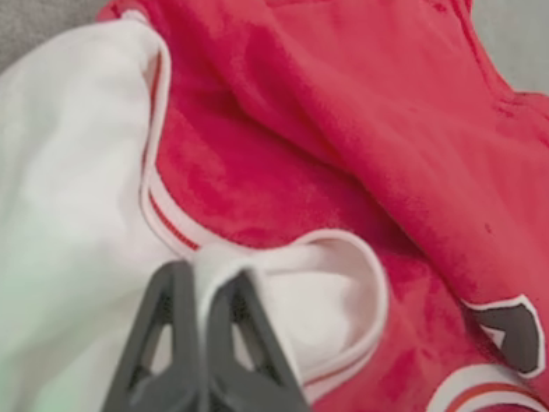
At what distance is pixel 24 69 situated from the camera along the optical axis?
15.0 centimetres

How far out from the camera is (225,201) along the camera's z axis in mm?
195

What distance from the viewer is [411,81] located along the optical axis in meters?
0.29

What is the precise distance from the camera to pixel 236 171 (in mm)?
201

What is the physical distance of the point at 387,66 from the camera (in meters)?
0.28

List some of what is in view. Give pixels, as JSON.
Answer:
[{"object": "garment", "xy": [429, 157]}]

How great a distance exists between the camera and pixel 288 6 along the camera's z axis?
0.24 meters

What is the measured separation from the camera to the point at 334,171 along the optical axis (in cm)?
22.7

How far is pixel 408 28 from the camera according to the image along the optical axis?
297 mm
